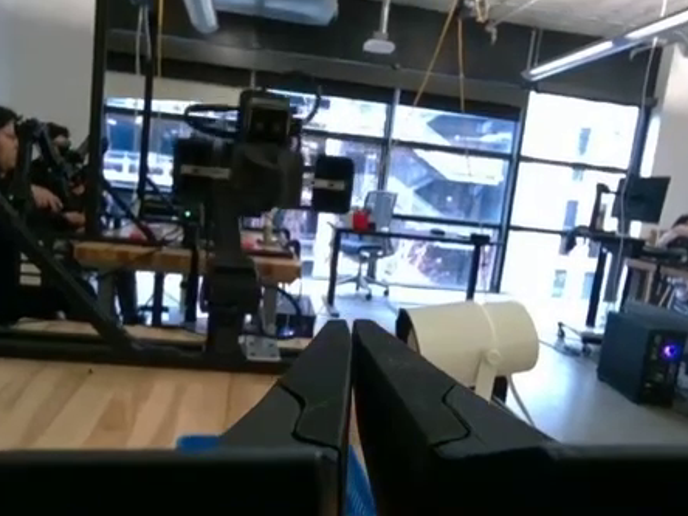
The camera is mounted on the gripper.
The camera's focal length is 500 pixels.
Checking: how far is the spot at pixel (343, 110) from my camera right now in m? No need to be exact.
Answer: approximately 4.3m
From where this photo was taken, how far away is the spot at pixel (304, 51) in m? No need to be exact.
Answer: approximately 4.1m
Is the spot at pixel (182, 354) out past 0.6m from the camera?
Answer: yes
